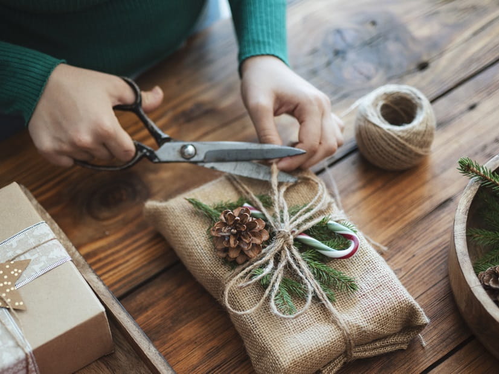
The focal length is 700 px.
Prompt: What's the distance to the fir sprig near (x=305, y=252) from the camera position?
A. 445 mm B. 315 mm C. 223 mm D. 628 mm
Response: D

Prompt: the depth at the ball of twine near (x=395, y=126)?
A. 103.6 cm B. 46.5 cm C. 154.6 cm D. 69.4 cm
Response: D

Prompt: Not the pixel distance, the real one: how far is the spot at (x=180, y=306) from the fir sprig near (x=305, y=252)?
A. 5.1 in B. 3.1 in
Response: A

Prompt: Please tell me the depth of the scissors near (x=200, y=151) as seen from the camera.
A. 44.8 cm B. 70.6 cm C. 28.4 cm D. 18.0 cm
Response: B

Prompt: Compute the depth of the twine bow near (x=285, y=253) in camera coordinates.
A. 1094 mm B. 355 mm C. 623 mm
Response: C

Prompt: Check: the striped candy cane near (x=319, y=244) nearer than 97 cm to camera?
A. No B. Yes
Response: B

